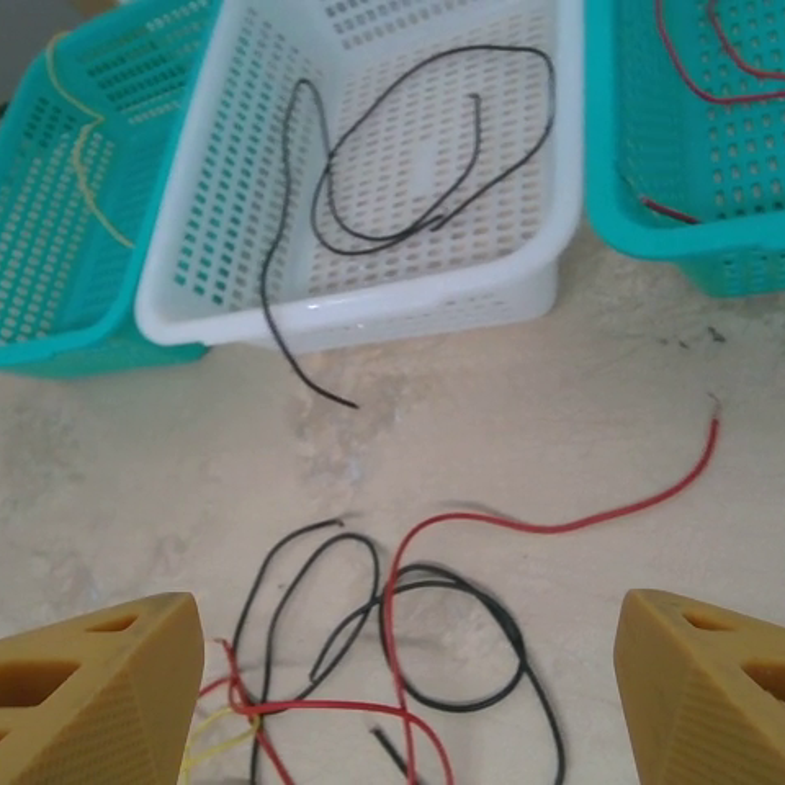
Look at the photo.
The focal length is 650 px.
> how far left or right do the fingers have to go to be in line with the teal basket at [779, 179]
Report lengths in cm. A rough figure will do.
right by 20 cm
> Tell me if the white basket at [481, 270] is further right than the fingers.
yes
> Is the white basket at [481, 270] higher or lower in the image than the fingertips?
higher
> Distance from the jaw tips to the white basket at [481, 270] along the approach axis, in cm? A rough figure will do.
about 20 cm
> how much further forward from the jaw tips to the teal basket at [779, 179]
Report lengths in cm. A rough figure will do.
about 29 cm
